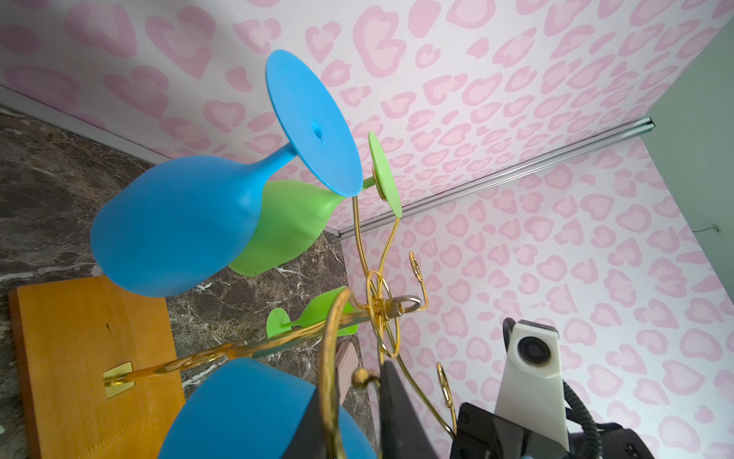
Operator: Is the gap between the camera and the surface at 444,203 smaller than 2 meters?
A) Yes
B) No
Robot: A
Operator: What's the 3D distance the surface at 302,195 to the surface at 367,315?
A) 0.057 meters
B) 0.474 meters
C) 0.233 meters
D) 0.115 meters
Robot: D
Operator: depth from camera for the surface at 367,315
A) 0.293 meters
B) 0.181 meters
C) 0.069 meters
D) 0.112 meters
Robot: B
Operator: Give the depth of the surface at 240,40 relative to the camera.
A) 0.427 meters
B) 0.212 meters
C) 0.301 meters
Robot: C
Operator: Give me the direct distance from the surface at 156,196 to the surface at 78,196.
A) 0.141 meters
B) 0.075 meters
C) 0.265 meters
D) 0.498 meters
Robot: C
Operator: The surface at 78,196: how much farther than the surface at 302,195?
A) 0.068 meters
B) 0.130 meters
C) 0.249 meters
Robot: A
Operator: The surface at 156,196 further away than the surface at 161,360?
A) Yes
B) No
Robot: B
